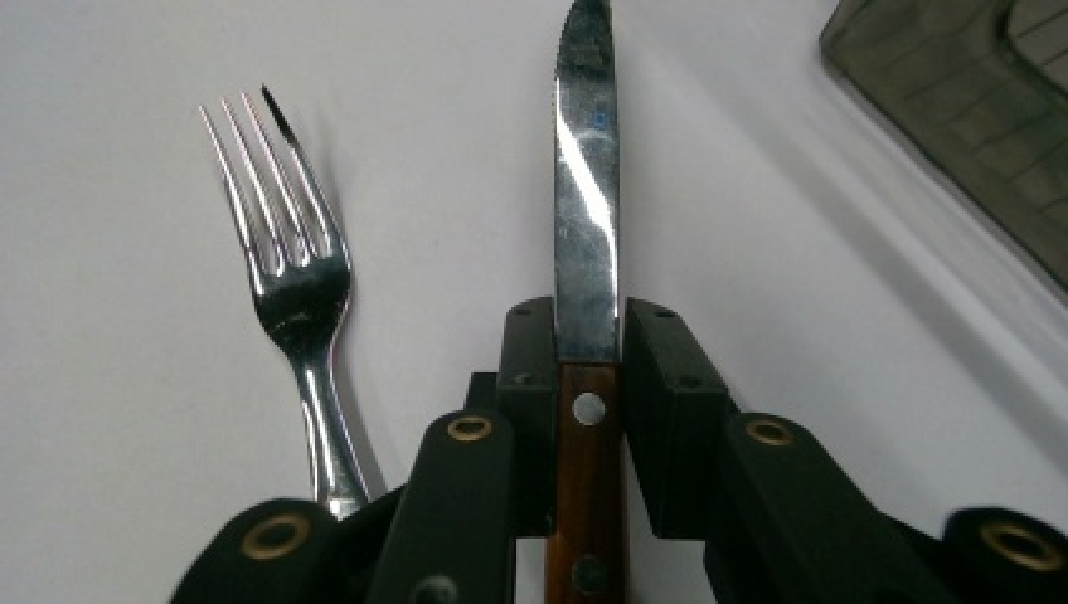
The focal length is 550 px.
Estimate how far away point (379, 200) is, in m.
0.141
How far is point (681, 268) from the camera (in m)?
0.131
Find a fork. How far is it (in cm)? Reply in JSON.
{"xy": [295, 255], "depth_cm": 13.6}
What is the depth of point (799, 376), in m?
0.119
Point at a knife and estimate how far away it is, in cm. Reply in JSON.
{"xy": [583, 547], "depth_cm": 8.2}
